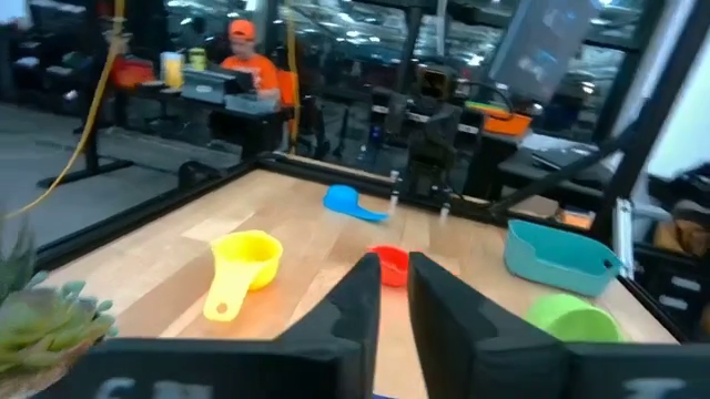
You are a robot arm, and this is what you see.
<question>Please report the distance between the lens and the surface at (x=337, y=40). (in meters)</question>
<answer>I'd estimate 3.36 meters.</answer>
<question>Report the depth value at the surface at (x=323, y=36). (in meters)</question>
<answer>It's 3.34 meters away.</answer>
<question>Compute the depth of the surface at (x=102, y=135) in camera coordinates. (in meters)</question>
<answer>The camera is 3.69 meters from the surface at (x=102, y=135).</answer>
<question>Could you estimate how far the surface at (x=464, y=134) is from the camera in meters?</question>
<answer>It's 0.59 meters away.</answer>
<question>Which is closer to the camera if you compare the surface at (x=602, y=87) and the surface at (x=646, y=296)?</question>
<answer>It's the surface at (x=646, y=296).</answer>
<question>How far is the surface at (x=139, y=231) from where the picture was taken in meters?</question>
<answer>It's roughly 0.46 meters from the lens.</answer>
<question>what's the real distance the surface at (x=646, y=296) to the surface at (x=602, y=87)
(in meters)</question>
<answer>approx 3.28 meters</answer>
